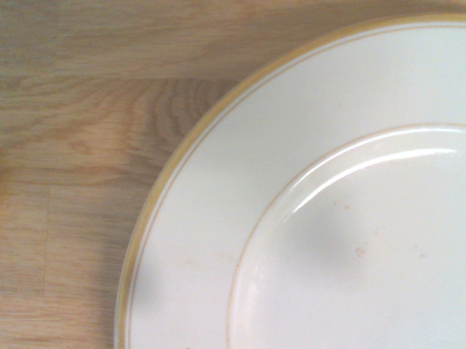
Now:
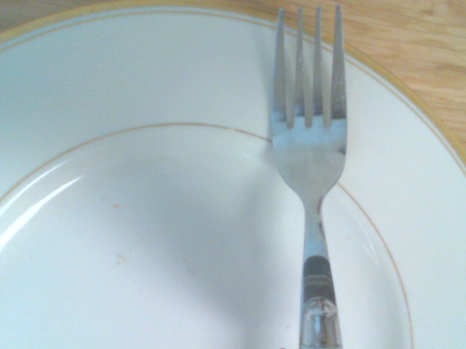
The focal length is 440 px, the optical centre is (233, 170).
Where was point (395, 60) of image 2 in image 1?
out of view
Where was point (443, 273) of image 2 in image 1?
out of view
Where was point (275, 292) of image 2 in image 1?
out of view
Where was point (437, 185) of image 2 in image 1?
out of view
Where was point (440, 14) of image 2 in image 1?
out of view
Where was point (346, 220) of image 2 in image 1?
out of view
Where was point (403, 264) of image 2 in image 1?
out of view
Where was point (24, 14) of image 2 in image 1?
[246, 52]
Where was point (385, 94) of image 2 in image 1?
out of view
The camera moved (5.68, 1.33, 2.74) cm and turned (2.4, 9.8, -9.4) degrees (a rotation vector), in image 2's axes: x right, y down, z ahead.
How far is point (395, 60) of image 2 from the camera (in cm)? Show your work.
Same point in image 1: out of view, so can't triangulate
Depth ≈ 18.7 cm
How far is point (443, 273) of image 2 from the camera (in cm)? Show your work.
Same point in image 1: out of view, so can't triangulate
Depth ≈ 16.5 cm
